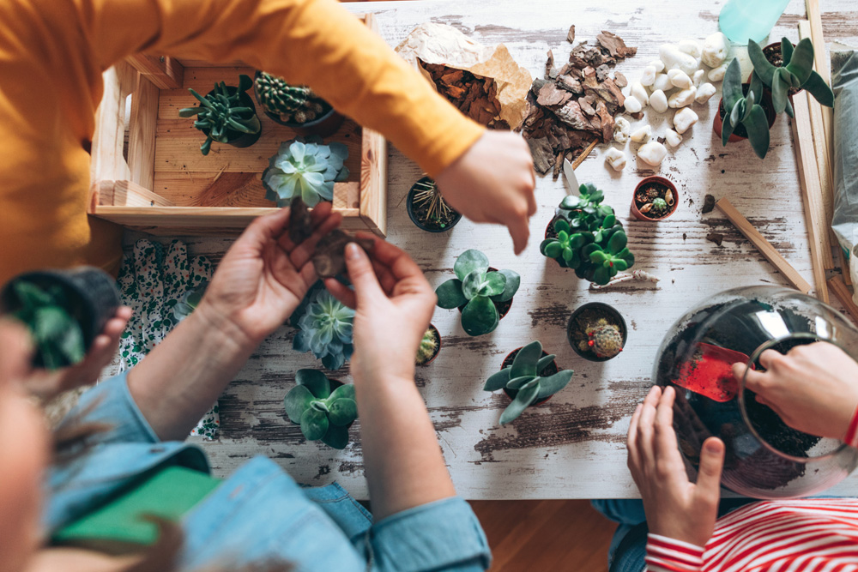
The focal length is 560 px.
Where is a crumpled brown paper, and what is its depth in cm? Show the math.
Position in the image: (472, 62)
Edges: (412, 31), (525, 94)
Apparent span = sqrt((525 - 412)^2 + (94 - 31)^2) = 129 px
True span: about 13.0 cm
Depth = focal length * true span / apparent span = 560 * 13.0 / 129 = 56.4 cm
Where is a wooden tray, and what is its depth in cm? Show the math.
Position in the image: (215, 182)
Edges: (94, 135), (385, 189)
Apparent span = sqrt((385 - 94)^2 + (189 - 135)^2) = 296 px
True span: about 29.8 cm
Depth = focal length * true span / apparent span = 560 * 29.8 / 296 = 56.4 cm
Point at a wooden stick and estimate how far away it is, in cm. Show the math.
Position in the image: (764, 246)
Edges: (719, 201), (808, 292)
Apparent span = sqrt((808 - 719)^2 + (292 - 201)^2) = 127 px
True span: about 13.2 cm
Depth = focal length * true span / apparent span = 560 * 13.2 / 127 = 58.2 cm
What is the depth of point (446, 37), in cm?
55.5
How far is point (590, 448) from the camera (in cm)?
57.0
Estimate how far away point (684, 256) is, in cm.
58.7
